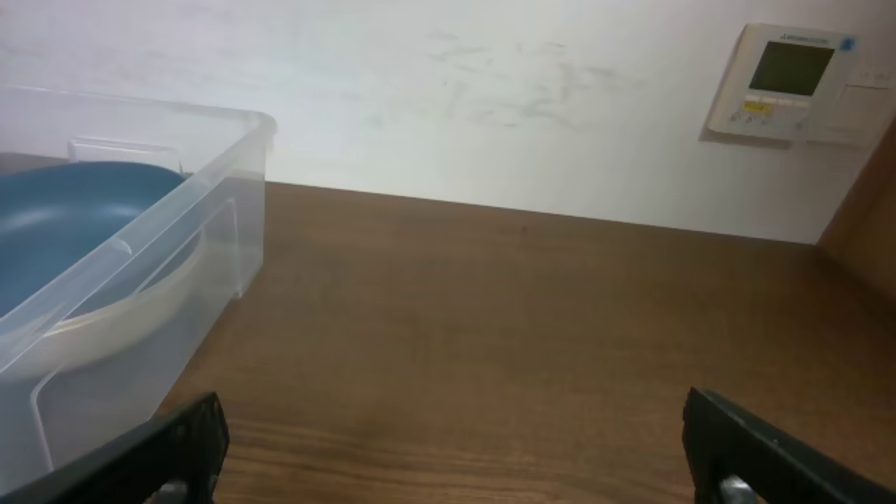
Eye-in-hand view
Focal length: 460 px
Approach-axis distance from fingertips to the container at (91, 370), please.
9.3 cm
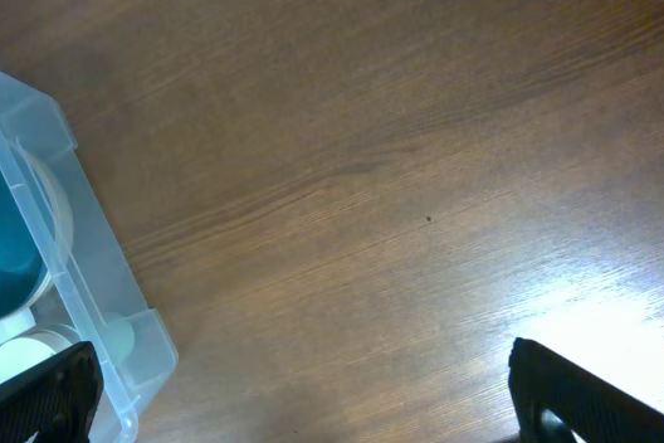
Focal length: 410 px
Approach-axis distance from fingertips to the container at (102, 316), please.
22.7 cm
